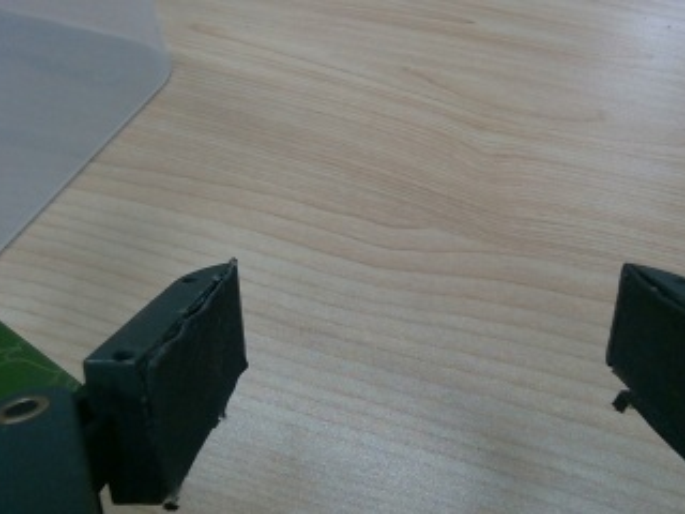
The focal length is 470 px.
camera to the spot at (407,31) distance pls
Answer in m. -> 0.249 metres.
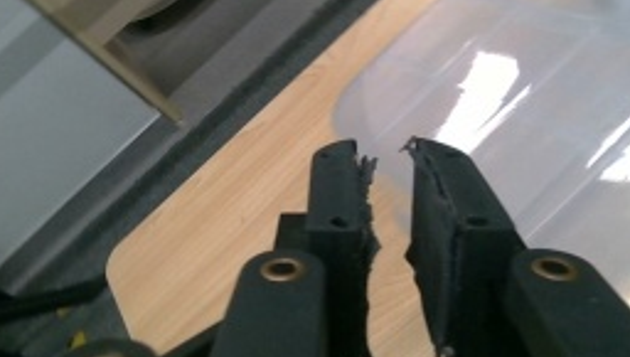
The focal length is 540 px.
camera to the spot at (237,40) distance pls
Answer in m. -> 1.658 metres.
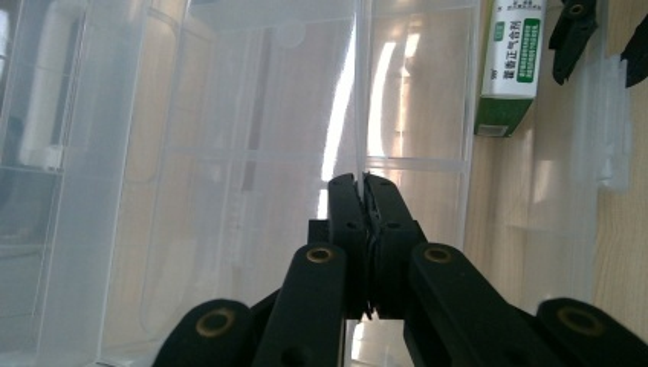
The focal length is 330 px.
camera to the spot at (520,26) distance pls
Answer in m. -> 0.181 metres.
